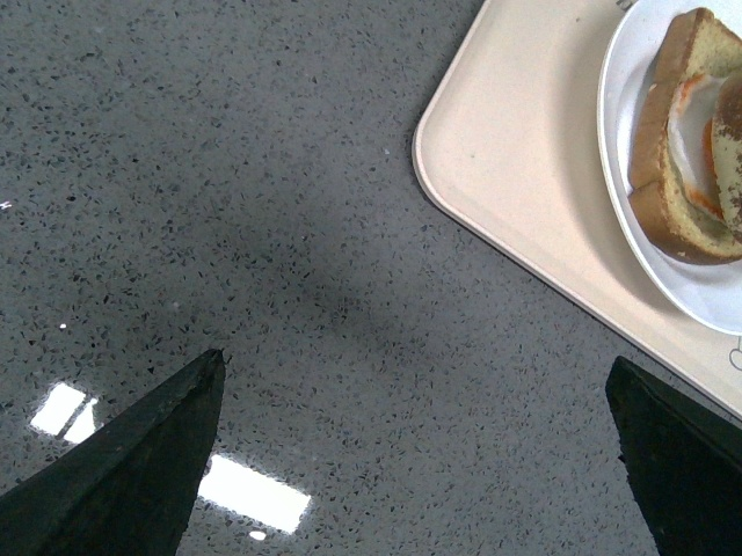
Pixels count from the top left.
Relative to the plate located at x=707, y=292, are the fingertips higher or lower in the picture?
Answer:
The fingertips are lower in the picture.
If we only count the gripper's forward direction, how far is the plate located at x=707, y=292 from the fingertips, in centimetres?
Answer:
Approximately 16.9 cm.
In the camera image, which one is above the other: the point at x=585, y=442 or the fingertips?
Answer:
In the camera image, the fingertips are above the point at x=585, y=442.
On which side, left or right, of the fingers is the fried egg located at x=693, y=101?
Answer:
Confirmed: right.
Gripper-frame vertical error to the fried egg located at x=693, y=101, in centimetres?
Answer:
Shift 2.9 cm up.
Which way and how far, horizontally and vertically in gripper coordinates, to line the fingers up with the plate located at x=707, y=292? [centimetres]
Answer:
The gripper should go 20.3 cm right and 7.8 cm down.
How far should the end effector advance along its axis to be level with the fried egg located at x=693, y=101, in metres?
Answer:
Around 0.206 m to go.
